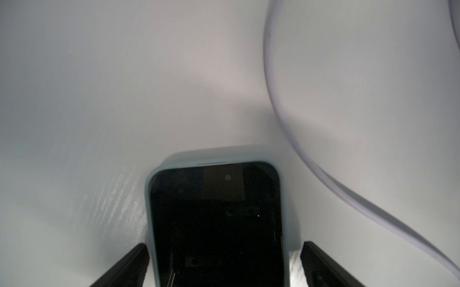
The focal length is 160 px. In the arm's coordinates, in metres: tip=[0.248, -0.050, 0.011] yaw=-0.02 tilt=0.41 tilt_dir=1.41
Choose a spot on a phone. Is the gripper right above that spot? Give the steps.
Phone: pixel (214, 204)
Where the gripper would land: (225, 244)
Error right in the image: about -0.005 m
Error up in the image: about 0.024 m
Image right, in the arm's axes = (cos(yaw), sin(yaw)) = (cos(-0.02), sin(-0.02)) = (1.000, -0.020)
Image up, in the arm's axes = (-sin(yaw), cos(yaw)) = (0.020, 1.000)
Move = error right * image right + error up * image up = -0.005 * (1.000, -0.020) + 0.024 * (0.020, 1.000) = (-0.005, 0.024) m
New position = tip + move = (0.248, -0.050) + (-0.005, 0.024) = (0.243, -0.026) m
Distance to move = sqrt((-0.005)^2 + 0.024^2) = 0.025 m
Lined up (within 0.02 m)? 0.025 >= 0.02, so no
